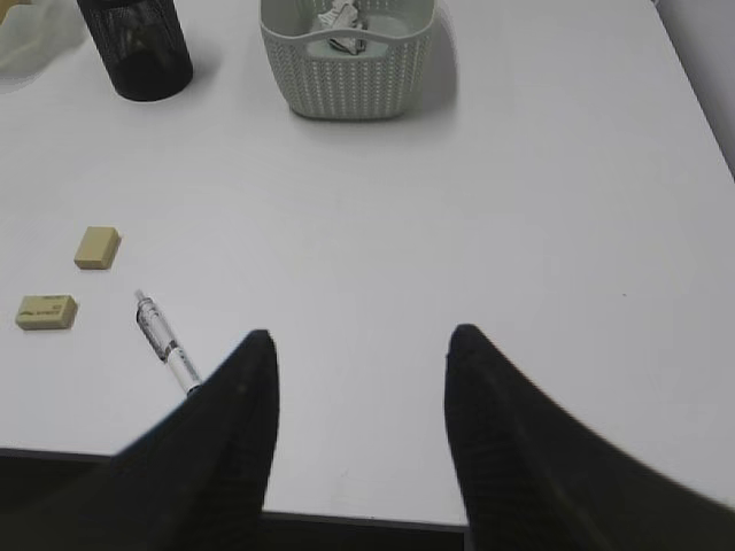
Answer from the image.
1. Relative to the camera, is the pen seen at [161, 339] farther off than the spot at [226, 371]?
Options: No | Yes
Yes
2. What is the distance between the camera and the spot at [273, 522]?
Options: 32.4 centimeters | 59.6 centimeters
32.4 centimeters
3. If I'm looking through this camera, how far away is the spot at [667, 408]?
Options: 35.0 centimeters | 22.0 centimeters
35.0 centimeters
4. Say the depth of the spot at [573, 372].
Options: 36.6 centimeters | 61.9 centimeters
36.6 centimeters
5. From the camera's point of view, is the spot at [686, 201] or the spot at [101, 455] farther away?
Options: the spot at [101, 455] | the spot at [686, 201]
the spot at [686, 201]
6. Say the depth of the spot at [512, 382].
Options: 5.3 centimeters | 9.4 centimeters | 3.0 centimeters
9.4 centimeters
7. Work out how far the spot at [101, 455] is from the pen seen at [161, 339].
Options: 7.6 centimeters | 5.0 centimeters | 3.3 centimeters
7.6 centimeters
